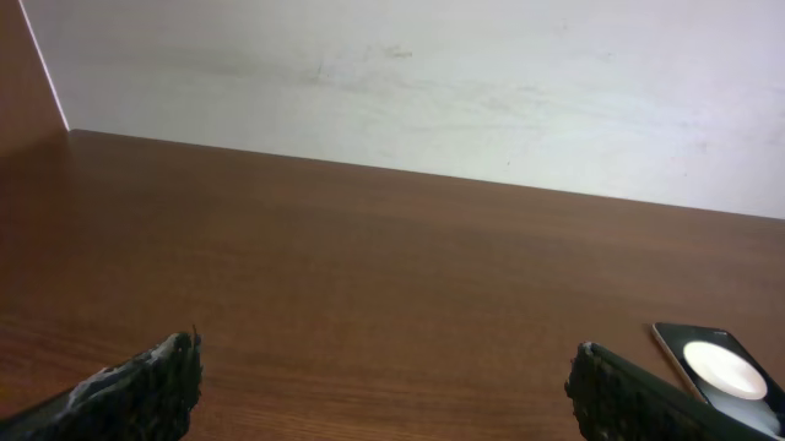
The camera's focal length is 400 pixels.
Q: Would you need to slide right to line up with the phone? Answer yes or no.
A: yes
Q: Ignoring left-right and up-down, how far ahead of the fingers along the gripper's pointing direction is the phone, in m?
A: The phone: 0.158 meters.
